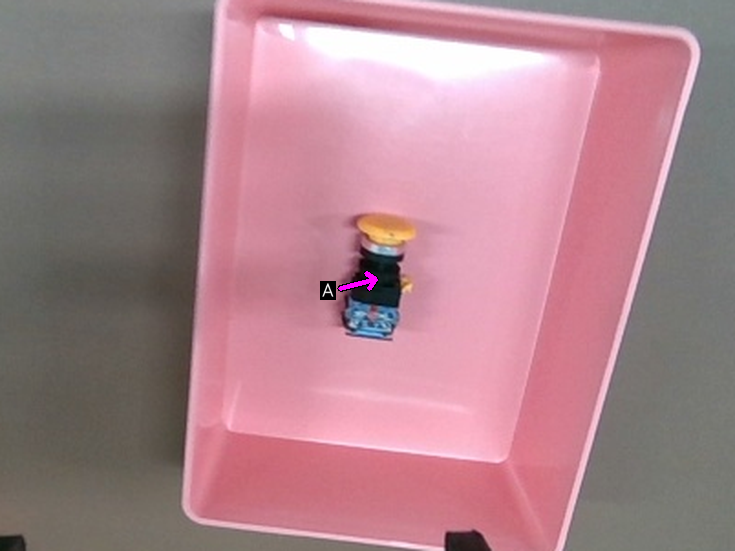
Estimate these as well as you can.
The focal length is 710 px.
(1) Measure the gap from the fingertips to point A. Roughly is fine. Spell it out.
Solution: three hundred fifteen millimetres
